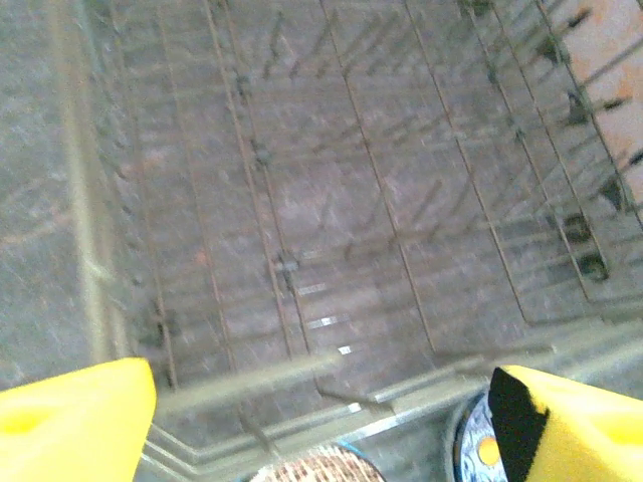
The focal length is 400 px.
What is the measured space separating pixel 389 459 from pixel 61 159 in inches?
15.04

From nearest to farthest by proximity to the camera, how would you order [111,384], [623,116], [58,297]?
[111,384] → [58,297] → [623,116]

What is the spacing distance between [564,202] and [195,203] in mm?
439

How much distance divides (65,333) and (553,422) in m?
0.329

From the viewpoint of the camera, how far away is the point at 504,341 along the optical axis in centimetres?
40.3

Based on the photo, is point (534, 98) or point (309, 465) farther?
point (534, 98)

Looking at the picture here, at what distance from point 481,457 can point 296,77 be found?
1.352ft

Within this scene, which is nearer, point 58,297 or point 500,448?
point 500,448

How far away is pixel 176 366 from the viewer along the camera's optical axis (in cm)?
31.3

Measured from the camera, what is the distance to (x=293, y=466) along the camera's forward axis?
25.2 cm

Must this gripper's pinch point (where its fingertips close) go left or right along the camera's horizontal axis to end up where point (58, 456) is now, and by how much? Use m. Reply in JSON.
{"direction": "left", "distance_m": 0.042}

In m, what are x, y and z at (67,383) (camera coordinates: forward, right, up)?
(0.082, -0.052, -0.030)

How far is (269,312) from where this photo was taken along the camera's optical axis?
347 millimetres

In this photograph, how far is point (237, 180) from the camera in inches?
14.84

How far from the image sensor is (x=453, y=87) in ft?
1.634

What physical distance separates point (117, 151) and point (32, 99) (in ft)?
0.278

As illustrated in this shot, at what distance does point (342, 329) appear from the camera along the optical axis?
0.360 meters

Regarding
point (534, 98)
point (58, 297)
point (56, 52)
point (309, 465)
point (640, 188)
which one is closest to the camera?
point (309, 465)

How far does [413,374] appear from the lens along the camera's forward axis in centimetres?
36.5

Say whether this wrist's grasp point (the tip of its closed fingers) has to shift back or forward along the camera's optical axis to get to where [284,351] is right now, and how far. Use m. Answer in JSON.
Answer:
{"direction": "forward", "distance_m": 0.246}

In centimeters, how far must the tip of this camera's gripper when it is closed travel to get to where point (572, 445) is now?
5.0

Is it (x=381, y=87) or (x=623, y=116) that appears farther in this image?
(x=623, y=116)

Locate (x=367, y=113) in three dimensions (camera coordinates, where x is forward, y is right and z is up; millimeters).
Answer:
(446, 57, 145)

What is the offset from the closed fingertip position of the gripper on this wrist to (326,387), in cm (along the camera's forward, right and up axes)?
(24.7, 0.7, -9.1)

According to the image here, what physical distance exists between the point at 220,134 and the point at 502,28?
443 mm

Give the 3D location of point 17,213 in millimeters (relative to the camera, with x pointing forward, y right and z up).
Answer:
(315, -241, 23)

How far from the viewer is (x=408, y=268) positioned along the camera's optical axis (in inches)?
15.43
